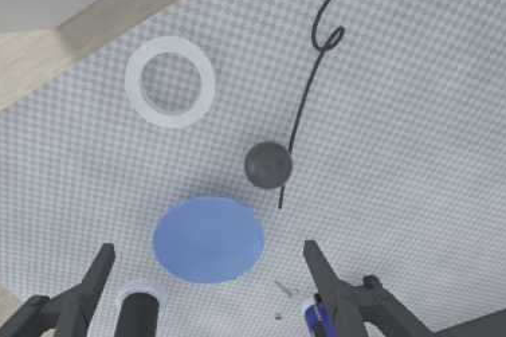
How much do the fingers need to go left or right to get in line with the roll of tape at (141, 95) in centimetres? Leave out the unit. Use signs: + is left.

8.1

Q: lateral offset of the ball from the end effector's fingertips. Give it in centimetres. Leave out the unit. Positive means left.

-7.5

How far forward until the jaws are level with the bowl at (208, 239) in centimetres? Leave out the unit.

26.8

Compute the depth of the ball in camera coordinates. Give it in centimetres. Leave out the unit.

36.6

